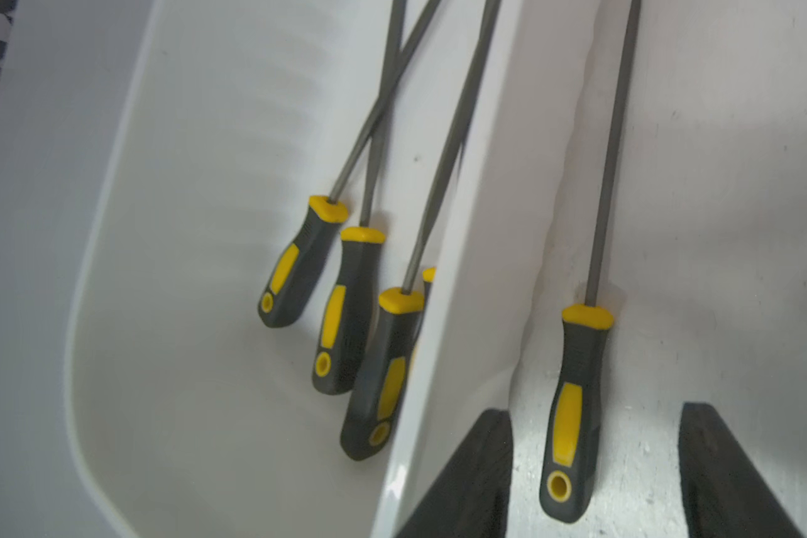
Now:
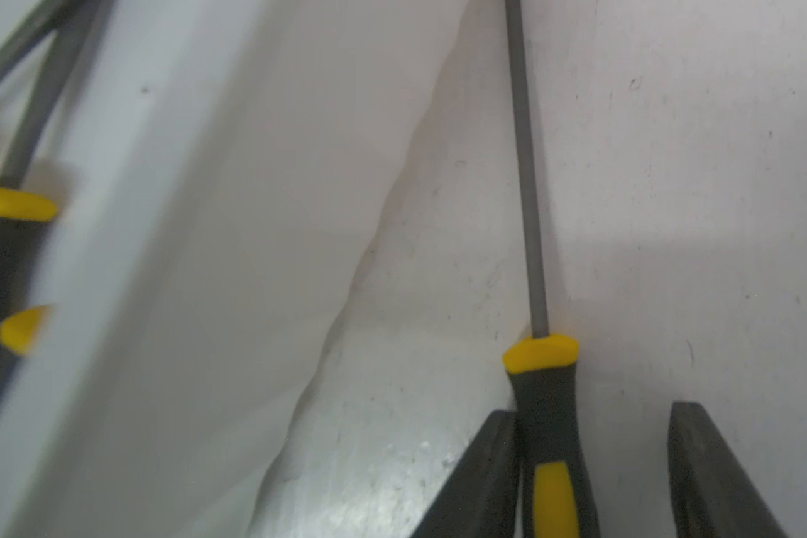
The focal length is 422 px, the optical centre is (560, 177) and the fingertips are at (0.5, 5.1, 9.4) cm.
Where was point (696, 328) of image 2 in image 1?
[717, 300]
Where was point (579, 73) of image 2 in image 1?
[634, 110]
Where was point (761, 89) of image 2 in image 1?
[777, 112]
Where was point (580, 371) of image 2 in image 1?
[621, 326]
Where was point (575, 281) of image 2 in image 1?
[629, 261]
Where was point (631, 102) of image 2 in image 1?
[672, 129]
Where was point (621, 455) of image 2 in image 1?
[658, 387]
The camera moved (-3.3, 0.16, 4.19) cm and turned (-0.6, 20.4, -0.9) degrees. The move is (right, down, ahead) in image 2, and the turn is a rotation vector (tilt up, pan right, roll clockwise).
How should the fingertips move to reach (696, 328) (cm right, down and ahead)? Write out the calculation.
In image 1: (717, 300)
Lens distortion: small
Corrected for the turn = (717, 300) rotated by (0.6, -20.4, 0.9) degrees = (558, 289)
Disparity in x = 558 - 696 = -138 px
Pixels from centre = 558 - 560 = -2 px
Depth = (focal length * move right - pixels from centre * move ahead) / disparity = (422 * (-3.3) - (-2) * 4.19) / (-138) = (-1392.6 - (-8.38)) / (-138) = -1384.22 / (-138) = 10.0 cm
Right of the camera: about 3.2 cm
Down from the camera: about 3.3 cm
From the fingertips = (right, down, depth) - fingertips = (3.2, 3.3, 10.0) - (0.5, 5.1, 9.4) = (2.7, -1.8, 0.6) cm
Between the fingers? maybe
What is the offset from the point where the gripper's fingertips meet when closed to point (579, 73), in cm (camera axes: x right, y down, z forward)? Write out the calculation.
In image 1: (634, 110)
Lens distortion: small
Corrected for the turn = (634, 110) rotated by (0.6, -20.4, 0.9) degrees = (483, 105)
Disparity in x = 483 - 579 = -96 px
Pixels from centre = 483 - 560 = -77 px
Depth = (focal length * move right - pixels from centre * move ahead) / disparity = (422 * (-3.3) - (-77) * 4.19) / (-96) = (-1392.6 - (-322.63)) / (-96) = -1069.97 / (-96) = 11.1 cm
Right of the camera = (x - centre x) * depth / focal length = (579 - 560) * 11.1 / 422 = 0.5 cm
Down from the camera = (y - centre y) * depth / focal length = (73 - 177) * 11.1 / 422 = -2.7 cm
From the fingertips = (right, down, depth) - fingertips = (0.5, -2.7, 11.1) - (0.5, 5.1, 9.4) = (0.0, -7.8, 1.7) cm
Between the fingers? no
